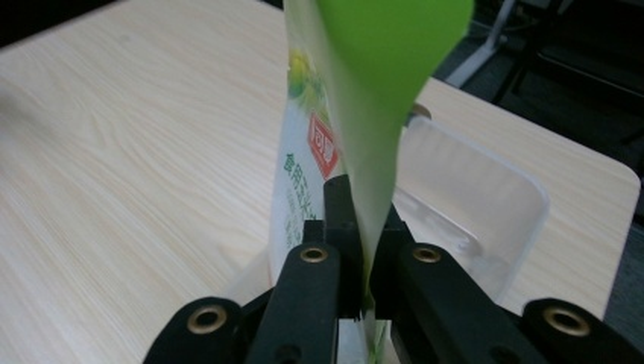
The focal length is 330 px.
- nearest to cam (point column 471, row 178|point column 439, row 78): point column 471, row 178
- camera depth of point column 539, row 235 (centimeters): 32.3
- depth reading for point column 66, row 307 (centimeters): 28.3
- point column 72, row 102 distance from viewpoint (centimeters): 43.2
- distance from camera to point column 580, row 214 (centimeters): 33.7
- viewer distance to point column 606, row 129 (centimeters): 123.4
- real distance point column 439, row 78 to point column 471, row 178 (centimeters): 124.9
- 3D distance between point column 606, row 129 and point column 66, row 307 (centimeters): 163.5
